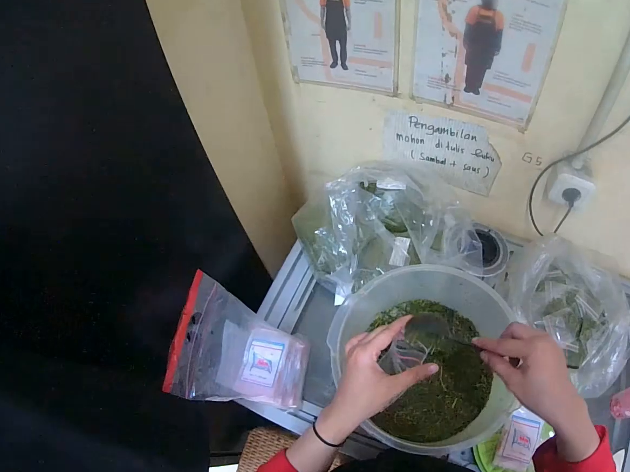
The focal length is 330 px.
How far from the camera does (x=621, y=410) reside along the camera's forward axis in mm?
356

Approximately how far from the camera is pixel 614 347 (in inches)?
13.52

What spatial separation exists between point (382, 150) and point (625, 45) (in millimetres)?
525

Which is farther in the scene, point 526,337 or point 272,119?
point 272,119

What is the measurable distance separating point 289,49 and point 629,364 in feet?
3.241

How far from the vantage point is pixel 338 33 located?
20.03 inches

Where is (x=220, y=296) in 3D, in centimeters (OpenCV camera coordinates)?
(-15.9, 9.7, 53.3)

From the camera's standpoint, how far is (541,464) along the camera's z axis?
0.248 meters

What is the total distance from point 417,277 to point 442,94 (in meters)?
0.328

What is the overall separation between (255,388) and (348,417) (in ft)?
0.828

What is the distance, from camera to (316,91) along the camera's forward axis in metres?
0.645

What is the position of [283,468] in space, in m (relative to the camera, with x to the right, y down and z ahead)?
(-0.045, 0.256, 0.306)

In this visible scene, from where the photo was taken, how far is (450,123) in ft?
1.825

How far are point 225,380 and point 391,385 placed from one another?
307 millimetres

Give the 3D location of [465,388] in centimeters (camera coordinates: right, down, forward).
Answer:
(21.7, 22.5, 41.7)

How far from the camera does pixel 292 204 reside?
96.0cm

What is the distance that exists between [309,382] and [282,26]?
67.6cm

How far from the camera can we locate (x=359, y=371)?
0.316 meters

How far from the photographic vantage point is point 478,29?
0.387 meters
